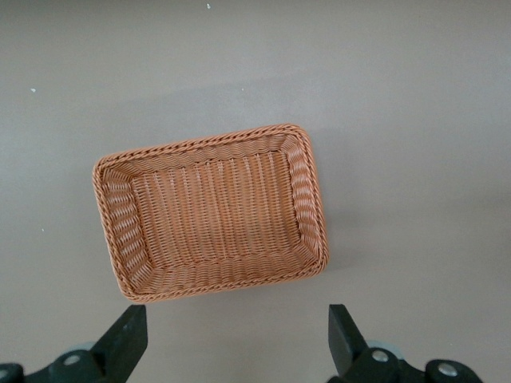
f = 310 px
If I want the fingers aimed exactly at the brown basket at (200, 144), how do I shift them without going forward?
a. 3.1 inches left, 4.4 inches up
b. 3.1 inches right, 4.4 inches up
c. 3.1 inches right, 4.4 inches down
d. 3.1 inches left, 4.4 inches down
a. 3.1 inches left, 4.4 inches up
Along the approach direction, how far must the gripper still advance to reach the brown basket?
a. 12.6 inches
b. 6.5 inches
a. 12.6 inches
